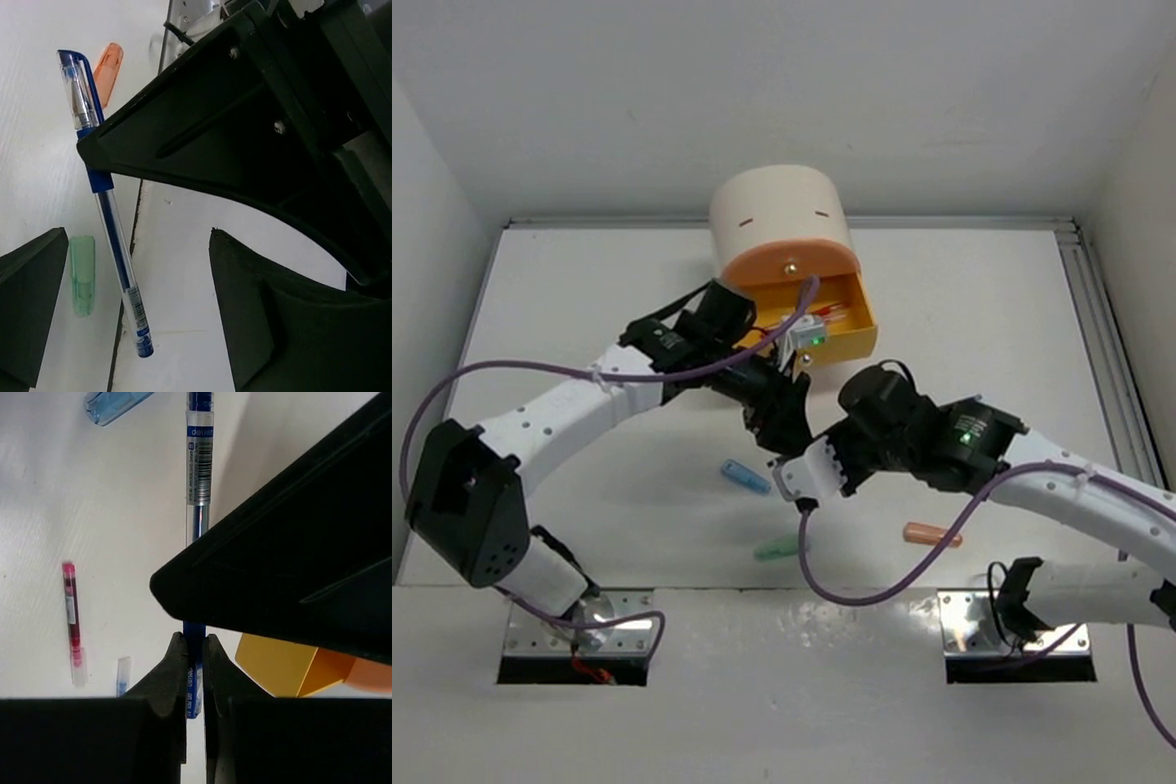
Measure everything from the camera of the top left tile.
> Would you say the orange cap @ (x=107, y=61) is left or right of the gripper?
left
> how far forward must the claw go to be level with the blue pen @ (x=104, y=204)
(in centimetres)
0.9 cm
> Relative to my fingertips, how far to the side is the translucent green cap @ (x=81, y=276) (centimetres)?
left 6.3 cm
